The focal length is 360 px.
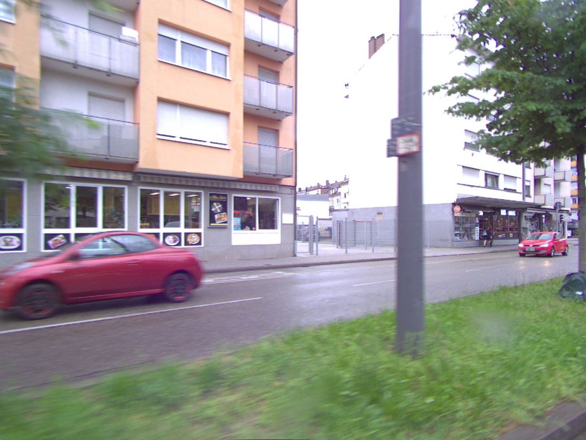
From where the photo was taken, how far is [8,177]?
80.5 inches

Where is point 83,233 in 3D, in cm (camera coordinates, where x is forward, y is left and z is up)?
(1302, 782, -49)

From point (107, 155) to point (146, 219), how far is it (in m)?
7.98

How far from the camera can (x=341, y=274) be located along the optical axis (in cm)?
1179

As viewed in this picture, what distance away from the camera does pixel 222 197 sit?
16.5 meters

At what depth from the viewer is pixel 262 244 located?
18057 mm

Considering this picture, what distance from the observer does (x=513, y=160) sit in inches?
314

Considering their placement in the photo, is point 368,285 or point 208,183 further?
point 208,183

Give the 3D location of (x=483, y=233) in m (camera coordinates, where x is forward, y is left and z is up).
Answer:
(31.51, -16.10, -1.07)

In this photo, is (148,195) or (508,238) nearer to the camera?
(148,195)

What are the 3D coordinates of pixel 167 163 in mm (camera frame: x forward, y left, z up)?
(13967, 4952, 2144)

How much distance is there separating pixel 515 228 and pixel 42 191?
42609mm

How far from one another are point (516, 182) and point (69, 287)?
41.1 metres

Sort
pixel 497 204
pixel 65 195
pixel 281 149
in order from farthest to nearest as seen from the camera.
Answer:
1. pixel 497 204
2. pixel 281 149
3. pixel 65 195

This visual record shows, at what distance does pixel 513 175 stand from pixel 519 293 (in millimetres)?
35155

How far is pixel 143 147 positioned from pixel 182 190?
2640mm

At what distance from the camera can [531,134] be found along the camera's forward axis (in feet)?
23.6

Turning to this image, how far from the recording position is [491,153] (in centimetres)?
868

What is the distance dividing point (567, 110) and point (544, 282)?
13.6ft

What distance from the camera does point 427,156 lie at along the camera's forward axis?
3111 centimetres

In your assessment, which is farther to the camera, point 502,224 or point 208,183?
point 502,224

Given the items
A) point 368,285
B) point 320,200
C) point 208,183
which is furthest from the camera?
point 320,200

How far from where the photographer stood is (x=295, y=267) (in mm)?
14776
